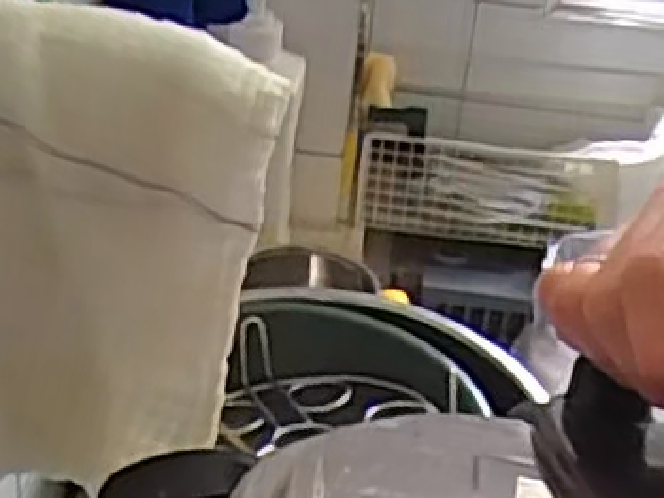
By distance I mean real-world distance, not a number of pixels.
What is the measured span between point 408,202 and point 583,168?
0.508 ft

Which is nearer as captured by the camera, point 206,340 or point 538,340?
point 206,340

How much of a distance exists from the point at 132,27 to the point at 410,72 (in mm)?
699

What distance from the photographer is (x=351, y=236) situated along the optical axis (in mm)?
1068

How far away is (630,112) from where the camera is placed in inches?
44.81

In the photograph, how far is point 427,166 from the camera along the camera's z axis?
40.88 inches

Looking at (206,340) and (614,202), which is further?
(614,202)

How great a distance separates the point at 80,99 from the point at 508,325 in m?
0.660

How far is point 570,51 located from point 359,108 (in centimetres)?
24.0

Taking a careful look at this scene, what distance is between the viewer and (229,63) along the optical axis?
1.467ft

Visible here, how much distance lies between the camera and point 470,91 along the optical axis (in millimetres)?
1130

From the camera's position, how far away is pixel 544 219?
3.448 feet

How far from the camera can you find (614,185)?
1.012 m

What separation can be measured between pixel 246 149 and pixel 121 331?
0.297ft

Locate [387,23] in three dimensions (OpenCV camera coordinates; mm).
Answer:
(51, -206, 1090)

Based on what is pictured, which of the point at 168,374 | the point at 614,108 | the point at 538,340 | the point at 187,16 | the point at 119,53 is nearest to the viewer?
the point at 119,53

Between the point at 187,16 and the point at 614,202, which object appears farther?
the point at 614,202

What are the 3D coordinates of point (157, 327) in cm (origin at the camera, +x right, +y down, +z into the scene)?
(-7.0, 3.1, 47.5)

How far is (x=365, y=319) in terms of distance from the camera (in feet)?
2.684

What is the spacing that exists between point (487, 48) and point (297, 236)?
0.821ft

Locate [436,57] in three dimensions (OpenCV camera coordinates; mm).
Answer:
(97, -177, 1105)

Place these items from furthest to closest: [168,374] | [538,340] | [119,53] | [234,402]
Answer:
[538,340]
[234,402]
[168,374]
[119,53]

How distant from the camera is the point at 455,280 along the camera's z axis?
3.484ft
